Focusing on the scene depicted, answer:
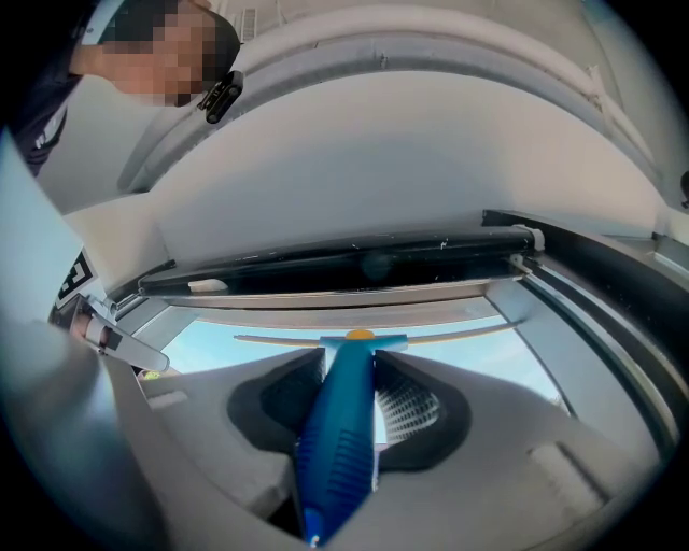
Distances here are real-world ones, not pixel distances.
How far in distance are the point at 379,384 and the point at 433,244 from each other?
0.128 m

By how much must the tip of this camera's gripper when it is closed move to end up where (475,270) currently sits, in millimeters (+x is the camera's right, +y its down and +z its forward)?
(132, -54, 27)

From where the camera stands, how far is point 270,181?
25.7cm

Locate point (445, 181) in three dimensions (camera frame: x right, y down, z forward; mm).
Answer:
(156, -143, 214)

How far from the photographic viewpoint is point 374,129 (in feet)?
0.654

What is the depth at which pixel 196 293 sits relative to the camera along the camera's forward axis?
184 mm

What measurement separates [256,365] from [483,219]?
1.147ft

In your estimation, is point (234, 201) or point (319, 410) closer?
point (319, 410)

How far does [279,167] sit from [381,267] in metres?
0.253

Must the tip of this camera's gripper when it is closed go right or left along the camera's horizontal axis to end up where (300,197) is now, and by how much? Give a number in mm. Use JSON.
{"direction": "left", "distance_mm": 73}

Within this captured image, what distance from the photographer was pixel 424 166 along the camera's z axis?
211 mm

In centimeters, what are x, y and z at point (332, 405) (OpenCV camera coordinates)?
(-0.8, 7.5, 7.6)

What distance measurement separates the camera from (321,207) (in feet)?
0.867

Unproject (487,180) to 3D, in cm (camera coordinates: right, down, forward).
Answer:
(23.2, -15.1, 19.6)

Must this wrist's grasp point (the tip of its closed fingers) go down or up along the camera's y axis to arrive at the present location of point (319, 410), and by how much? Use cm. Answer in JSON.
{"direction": "down", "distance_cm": 2.6}

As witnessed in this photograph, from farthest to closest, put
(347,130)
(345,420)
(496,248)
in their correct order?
(347,130), (496,248), (345,420)

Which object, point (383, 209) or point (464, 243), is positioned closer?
point (464, 243)

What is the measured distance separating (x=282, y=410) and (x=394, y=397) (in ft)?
0.204

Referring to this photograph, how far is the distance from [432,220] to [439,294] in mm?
124

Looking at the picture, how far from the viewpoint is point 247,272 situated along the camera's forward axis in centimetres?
17.8

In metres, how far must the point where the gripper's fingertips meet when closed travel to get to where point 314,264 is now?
0.087

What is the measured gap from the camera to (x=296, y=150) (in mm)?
229

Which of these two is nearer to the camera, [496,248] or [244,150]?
[496,248]

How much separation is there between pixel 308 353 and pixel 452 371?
82 millimetres

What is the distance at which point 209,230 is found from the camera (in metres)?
0.321

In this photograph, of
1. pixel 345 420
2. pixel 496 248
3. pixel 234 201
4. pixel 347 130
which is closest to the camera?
pixel 345 420

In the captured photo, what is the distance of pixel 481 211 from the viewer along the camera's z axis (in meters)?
0.220
